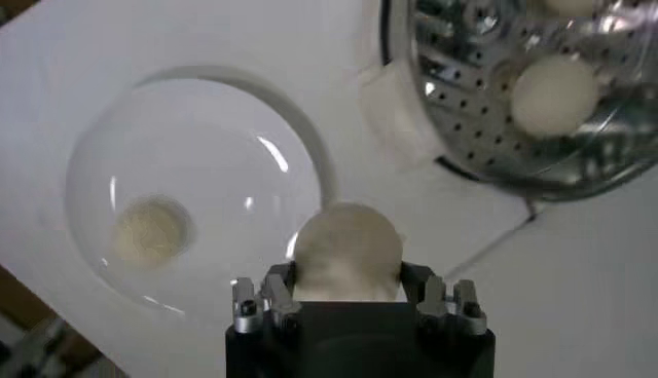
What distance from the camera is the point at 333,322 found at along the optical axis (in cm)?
15.1

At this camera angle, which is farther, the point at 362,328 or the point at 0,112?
the point at 0,112

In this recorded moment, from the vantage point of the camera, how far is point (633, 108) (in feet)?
1.094

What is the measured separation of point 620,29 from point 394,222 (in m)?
0.335

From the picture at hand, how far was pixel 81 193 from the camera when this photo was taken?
424 mm

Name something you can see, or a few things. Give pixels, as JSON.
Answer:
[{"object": "round cream-white baozi", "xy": [344, 252]}]

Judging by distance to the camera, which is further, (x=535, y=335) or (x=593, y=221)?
(x=535, y=335)

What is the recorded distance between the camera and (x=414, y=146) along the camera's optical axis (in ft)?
0.902

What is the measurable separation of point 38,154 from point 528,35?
0.566 meters

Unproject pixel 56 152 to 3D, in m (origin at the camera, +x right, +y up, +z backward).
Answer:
(-0.341, 0.047, -0.410)

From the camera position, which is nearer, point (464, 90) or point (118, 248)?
point (464, 90)

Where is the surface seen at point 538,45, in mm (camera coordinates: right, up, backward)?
(201, 142, -327)

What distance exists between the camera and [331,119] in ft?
1.492

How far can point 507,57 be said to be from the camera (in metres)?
0.326

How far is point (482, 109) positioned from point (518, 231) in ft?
0.965

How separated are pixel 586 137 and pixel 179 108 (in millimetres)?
464

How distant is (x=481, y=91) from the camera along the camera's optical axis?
1.089ft

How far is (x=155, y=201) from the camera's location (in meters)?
0.443
